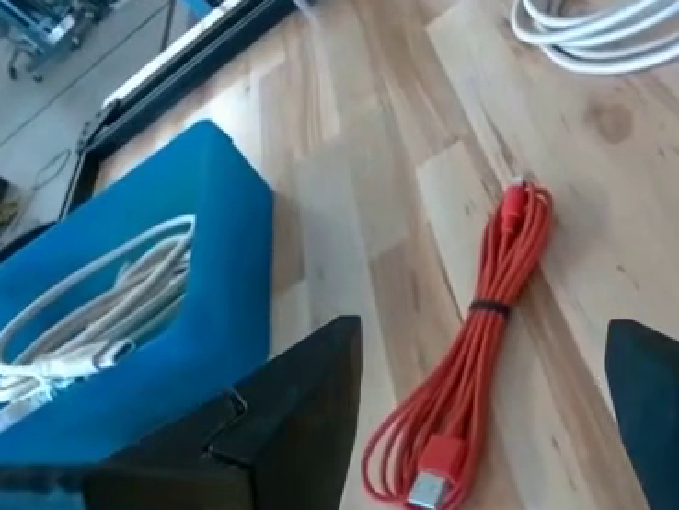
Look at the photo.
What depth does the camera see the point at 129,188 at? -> roughly 46.7 cm
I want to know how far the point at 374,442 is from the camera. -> roughly 24.6 cm
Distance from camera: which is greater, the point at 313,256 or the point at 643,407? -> the point at 313,256
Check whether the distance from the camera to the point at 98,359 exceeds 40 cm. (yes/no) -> no
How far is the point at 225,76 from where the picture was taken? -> roughly 64.8 cm
